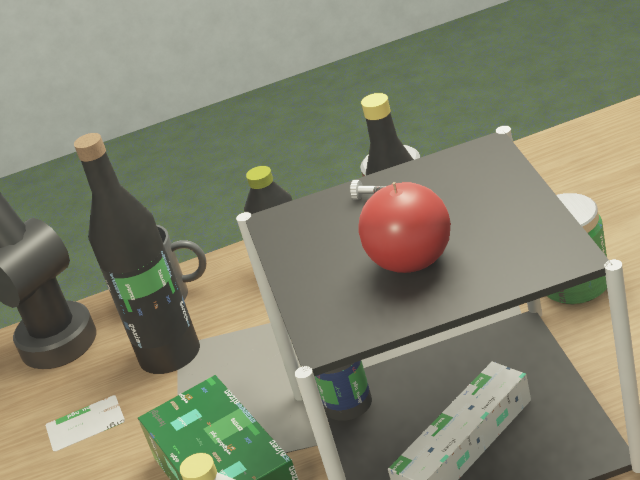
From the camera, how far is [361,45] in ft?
13.229

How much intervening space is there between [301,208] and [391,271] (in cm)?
15.8

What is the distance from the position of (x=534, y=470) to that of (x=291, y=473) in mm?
236

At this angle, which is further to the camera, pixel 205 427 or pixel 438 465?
pixel 205 427

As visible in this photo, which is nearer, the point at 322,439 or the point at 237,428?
the point at 322,439

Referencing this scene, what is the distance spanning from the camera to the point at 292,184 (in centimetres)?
349.6

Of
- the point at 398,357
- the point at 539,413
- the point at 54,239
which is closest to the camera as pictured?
the point at 539,413

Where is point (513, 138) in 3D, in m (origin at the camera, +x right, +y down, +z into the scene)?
(0.509, -0.267, 3.427)

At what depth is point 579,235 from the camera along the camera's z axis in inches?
45.34

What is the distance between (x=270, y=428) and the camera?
55.43 inches

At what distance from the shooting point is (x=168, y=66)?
3.888 m

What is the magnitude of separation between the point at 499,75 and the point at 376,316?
2.690m

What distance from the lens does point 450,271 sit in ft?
3.781

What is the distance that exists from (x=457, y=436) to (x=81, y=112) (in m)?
2.809

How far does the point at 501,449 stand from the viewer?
129.1cm

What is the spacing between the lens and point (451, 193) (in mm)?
1253

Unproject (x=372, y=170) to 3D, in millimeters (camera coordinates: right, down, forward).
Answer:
(60, -80, 1502)
